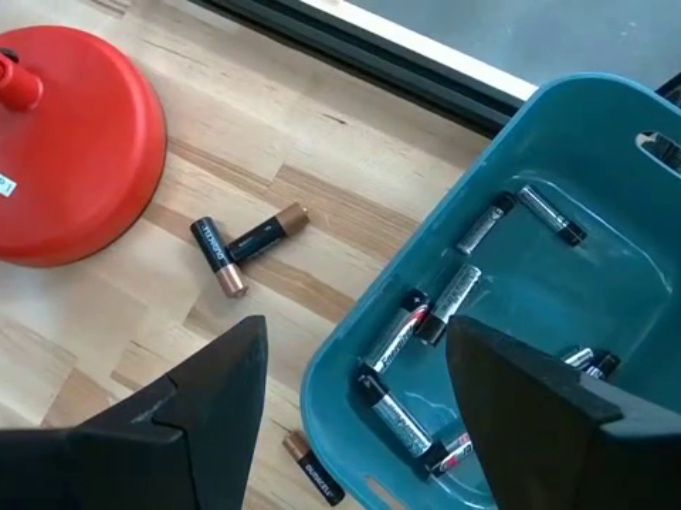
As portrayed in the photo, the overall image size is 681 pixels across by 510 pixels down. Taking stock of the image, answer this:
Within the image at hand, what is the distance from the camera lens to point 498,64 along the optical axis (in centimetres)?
29.4

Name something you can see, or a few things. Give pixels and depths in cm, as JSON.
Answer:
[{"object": "blue bin", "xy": [607, 156], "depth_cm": 24.6}]

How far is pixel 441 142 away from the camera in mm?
285

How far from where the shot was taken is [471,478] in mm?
253

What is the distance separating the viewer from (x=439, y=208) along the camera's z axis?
194 millimetres

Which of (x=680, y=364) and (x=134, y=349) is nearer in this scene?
(x=680, y=364)

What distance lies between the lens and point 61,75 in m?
0.263

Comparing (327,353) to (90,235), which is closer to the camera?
(327,353)

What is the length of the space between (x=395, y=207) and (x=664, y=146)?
138mm

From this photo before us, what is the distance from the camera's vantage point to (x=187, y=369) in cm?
7.6

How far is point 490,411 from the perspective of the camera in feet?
0.280

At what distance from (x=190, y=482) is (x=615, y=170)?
0.263 metres

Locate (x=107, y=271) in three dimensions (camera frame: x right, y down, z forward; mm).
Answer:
(-142, 10, 273)

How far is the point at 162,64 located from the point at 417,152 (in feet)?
0.576

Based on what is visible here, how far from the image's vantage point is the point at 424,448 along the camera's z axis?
24.8 cm

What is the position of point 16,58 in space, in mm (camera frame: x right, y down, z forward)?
(-192, -117, 261)

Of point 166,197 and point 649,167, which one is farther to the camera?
point 166,197

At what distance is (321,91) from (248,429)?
0.808 ft
